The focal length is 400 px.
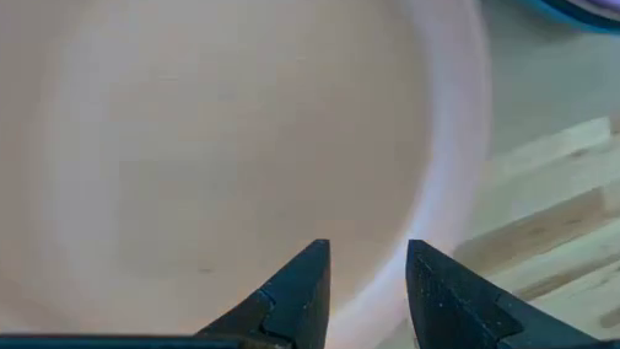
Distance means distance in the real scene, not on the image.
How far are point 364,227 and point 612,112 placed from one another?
0.273m

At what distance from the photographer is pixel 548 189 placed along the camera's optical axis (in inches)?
14.31

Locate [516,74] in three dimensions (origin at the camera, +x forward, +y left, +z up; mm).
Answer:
(339, -181, 88)

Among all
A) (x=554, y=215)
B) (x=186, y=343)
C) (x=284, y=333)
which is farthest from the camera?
(x=554, y=215)

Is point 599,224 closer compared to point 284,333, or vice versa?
point 284,333

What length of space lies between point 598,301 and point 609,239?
0.070m

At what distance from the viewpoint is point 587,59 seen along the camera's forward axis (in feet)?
1.149

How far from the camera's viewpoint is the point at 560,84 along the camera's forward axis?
34.9cm

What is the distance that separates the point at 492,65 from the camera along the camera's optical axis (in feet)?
1.096

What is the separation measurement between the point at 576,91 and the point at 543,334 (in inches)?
14.94

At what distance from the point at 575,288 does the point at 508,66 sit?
24.0 centimetres

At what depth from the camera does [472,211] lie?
352 millimetres

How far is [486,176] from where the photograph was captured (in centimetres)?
34.9

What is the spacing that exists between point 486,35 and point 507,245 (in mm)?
192

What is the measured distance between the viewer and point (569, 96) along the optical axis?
1.157 ft

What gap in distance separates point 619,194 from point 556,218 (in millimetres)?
78

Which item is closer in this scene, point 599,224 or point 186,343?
point 186,343

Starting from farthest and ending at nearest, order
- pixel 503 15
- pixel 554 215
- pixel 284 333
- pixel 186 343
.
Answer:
pixel 554 215, pixel 503 15, pixel 284 333, pixel 186 343

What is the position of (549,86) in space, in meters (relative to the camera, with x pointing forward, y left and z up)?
(0.347, -0.217, 0.080)

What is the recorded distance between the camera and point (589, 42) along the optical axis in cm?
34.8

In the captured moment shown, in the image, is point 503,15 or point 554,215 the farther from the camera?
point 554,215

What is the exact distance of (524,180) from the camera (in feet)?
1.171

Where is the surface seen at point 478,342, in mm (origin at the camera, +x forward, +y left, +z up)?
(63, -28, -28)
